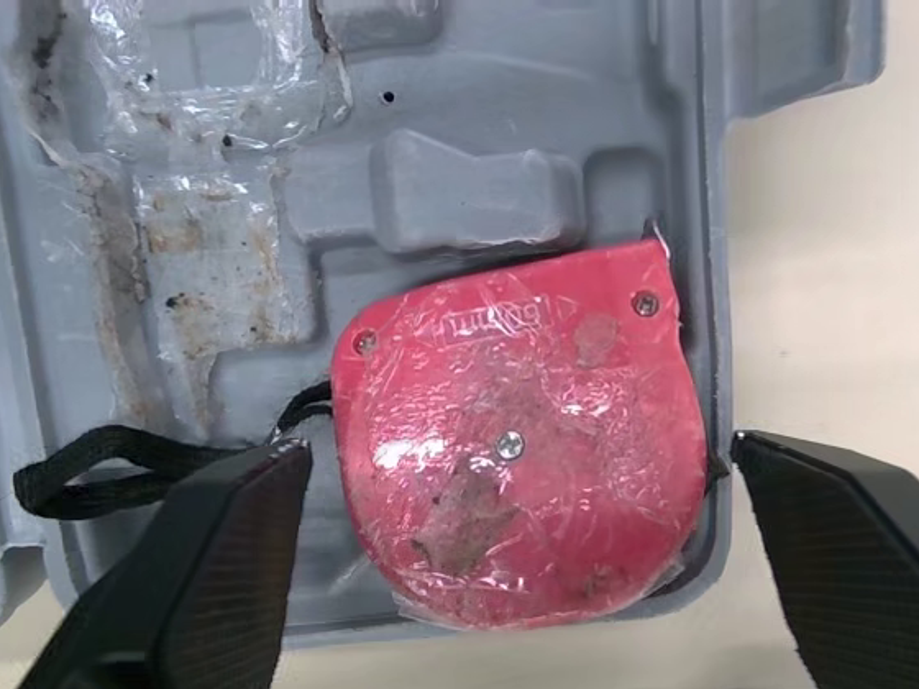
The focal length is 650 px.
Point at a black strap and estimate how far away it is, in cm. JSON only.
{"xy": [50, 491], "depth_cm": 11.0}
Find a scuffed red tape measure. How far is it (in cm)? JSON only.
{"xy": [519, 430], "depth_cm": 10.2}
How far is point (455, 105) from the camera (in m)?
0.12
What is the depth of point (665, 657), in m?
0.14
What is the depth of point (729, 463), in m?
0.12
